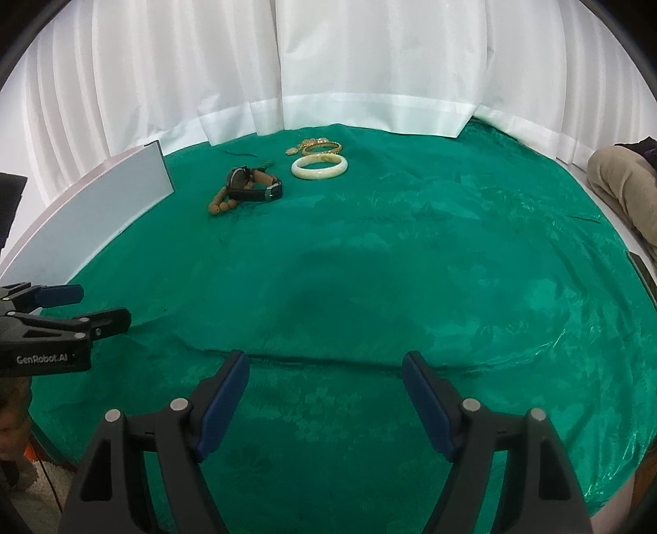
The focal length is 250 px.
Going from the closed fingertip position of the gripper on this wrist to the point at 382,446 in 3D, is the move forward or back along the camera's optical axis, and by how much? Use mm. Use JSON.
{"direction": "back", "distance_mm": 29}

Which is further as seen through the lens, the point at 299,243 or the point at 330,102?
the point at 330,102

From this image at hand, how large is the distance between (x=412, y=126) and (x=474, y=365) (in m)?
0.50

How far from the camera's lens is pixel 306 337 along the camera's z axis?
147mm

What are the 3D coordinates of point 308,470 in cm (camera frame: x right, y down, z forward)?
(-0.8, 8.8, 9.4)

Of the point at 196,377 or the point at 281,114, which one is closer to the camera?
the point at 196,377

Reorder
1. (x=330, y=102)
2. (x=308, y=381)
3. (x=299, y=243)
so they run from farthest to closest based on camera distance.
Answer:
(x=330, y=102)
(x=299, y=243)
(x=308, y=381)

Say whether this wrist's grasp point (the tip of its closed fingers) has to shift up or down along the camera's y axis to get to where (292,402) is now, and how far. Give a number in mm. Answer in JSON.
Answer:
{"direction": "down", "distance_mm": 26}

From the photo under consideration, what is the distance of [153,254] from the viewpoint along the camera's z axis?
0.750ft

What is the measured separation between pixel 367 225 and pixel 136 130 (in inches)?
32.66

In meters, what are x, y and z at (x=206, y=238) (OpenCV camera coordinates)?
(-0.121, -0.044, 0.234)

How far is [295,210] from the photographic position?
250mm

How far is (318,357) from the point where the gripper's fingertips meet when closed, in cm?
1.1

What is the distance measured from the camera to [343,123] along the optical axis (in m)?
0.51

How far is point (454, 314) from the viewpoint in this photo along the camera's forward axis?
146mm

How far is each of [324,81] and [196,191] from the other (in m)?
0.38

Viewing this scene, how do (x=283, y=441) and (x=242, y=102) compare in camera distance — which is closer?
(x=283, y=441)

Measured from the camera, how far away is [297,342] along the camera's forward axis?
145 mm

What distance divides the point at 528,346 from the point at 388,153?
0.33 metres

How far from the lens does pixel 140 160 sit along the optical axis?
26.9cm

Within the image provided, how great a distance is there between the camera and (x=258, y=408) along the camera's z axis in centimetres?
11.8

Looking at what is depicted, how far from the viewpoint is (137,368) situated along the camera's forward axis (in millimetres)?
132

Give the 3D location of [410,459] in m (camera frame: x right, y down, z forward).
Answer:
(0.040, 0.084, 0.093)

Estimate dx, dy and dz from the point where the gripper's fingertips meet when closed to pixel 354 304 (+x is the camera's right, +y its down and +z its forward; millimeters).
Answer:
(17, -22, 32)

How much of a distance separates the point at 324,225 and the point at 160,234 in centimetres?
20.3

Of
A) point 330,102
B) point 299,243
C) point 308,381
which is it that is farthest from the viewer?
point 330,102

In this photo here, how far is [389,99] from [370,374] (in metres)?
0.53
